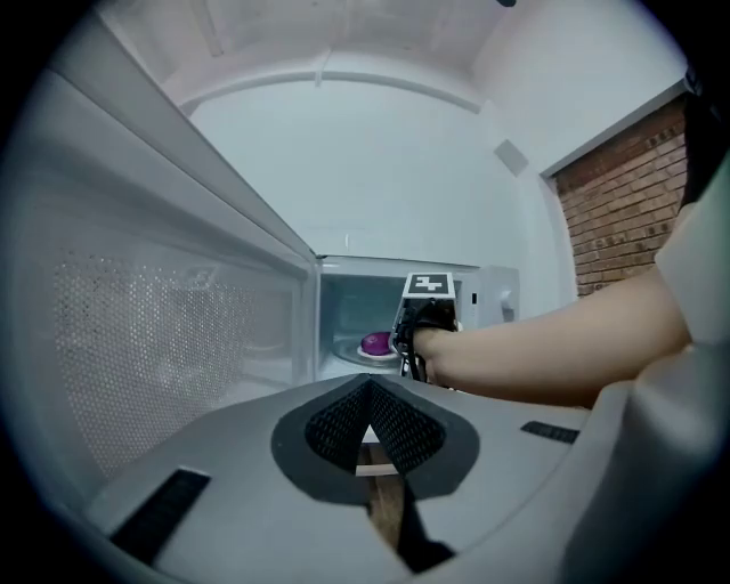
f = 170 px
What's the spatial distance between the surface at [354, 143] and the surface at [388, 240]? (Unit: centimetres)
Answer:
53.4 cm
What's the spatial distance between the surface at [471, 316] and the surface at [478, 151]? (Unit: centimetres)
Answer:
114.6 cm
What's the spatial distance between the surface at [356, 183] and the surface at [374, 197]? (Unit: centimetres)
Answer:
10.5 cm
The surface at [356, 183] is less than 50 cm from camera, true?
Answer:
no
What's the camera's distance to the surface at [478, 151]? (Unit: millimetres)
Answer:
793 mm
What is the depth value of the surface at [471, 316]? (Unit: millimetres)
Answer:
332 mm
